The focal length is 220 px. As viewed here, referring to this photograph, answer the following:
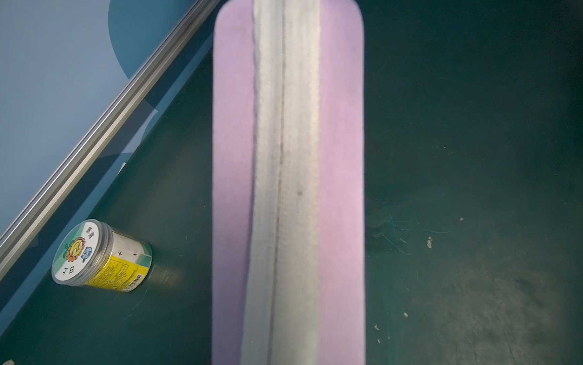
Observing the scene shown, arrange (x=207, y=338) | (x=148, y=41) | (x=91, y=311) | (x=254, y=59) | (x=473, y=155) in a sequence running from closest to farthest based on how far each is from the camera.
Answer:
(x=254, y=59) → (x=207, y=338) → (x=473, y=155) → (x=91, y=311) → (x=148, y=41)

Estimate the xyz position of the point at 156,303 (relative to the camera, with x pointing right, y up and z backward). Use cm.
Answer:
(-18.8, -15.8, -28.5)

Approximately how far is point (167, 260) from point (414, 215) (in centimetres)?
34.1

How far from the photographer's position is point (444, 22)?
0.394 metres

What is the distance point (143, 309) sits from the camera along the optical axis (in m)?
0.286

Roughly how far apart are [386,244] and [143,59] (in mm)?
560

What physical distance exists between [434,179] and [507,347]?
0.160 m

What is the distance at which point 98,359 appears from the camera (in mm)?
268

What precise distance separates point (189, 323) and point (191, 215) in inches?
5.71

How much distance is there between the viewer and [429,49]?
1.231 ft

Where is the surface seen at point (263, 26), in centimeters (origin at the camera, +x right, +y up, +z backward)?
(-0.8, 4.2, -6.6)

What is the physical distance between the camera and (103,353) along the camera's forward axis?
0.271 m

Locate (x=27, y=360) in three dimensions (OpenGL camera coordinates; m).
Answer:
(-0.402, -0.251, -0.294)

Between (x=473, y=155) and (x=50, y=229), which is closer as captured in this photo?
(x=473, y=155)

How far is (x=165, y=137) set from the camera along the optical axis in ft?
1.492

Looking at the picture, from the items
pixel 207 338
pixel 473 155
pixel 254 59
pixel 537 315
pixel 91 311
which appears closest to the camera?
pixel 254 59

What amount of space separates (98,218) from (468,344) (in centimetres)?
57.1

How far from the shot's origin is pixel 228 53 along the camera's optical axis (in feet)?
0.235

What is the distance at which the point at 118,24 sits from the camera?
41.4 cm

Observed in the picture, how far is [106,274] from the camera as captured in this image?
25.8 cm

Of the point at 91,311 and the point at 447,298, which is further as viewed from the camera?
the point at 91,311

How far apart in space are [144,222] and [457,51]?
56.3 centimetres

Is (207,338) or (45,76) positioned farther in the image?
(45,76)
